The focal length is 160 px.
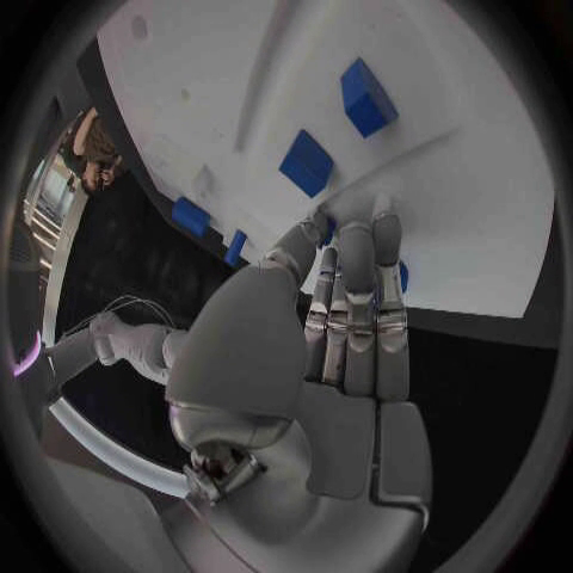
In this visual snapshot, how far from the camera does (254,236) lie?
0.20 m

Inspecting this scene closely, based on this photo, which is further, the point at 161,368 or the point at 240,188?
the point at 161,368

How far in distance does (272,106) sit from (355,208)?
74mm

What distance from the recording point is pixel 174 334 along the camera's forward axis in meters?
0.29

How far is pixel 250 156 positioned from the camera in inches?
4.03

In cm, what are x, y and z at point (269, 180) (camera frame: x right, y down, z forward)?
(-1.5, -6.6, 11.4)

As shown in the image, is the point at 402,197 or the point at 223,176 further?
the point at 223,176

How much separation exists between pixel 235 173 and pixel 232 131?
0.05 meters

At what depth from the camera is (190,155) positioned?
0.389 ft

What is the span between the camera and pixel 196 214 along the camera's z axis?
224 millimetres

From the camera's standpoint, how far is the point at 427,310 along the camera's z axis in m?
0.18

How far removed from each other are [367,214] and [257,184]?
0.09 metres

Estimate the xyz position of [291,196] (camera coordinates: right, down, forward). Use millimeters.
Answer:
(2, -56, 118)

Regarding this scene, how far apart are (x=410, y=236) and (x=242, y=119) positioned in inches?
4.91

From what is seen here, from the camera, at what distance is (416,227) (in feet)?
0.28

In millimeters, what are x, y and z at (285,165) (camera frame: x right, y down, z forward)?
(-1, -45, 66)

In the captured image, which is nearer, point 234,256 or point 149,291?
point 234,256

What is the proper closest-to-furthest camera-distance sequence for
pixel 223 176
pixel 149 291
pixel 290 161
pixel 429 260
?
pixel 290 161 < pixel 429 260 < pixel 223 176 < pixel 149 291

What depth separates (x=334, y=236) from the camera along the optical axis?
0.14 metres

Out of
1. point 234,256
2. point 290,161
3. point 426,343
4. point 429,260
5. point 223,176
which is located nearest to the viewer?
point 290,161

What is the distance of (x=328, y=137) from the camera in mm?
62

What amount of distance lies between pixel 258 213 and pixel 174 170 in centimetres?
10.1

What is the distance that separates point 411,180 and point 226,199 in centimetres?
18.1
